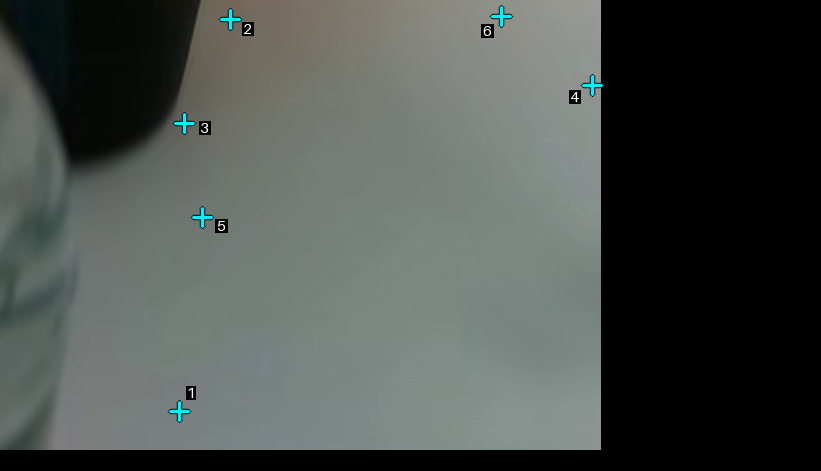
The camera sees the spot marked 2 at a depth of 36 cm.
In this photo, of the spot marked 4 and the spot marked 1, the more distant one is the spot marked 4.
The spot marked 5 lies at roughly 31 cm from the camera.
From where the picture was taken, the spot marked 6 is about 39 cm away.
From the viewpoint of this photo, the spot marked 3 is 33 cm away.
